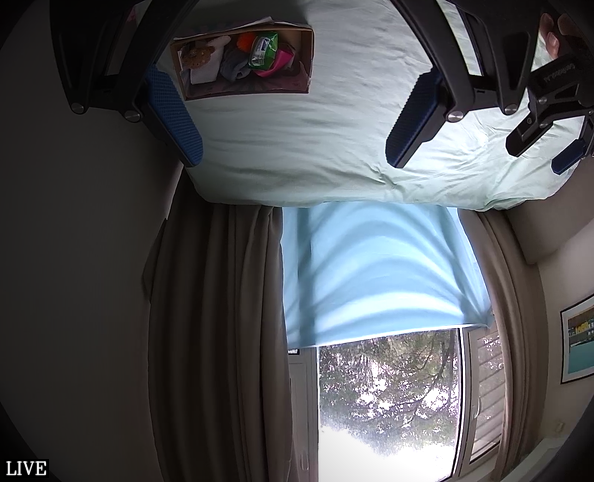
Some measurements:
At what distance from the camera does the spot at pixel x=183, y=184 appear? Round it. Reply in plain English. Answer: Depth: 1.00 m.
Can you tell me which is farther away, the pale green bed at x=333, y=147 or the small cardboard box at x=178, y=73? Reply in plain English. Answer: My answer is the pale green bed.
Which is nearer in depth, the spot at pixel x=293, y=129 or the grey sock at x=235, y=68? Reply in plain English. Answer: The grey sock at x=235, y=68 is closer.
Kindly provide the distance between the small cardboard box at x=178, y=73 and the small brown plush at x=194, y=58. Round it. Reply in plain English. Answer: It's about 0.05 m.
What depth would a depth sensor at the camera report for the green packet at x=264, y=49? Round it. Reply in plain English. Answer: The green packet at x=264, y=49 sits about 0.37 m away.
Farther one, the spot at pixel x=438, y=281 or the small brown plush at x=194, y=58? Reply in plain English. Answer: The spot at pixel x=438, y=281 is further away.
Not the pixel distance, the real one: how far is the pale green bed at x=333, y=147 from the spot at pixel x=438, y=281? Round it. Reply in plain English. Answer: Looks like 0.90 m.
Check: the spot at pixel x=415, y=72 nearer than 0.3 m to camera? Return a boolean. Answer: false
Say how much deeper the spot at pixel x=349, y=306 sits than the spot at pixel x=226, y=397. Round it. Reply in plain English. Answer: Roughly 0.37 m.
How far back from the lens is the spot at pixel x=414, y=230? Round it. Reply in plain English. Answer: Looks like 1.17 m.
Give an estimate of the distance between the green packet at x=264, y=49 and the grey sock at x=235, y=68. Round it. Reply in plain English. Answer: About 0.08 m apart.
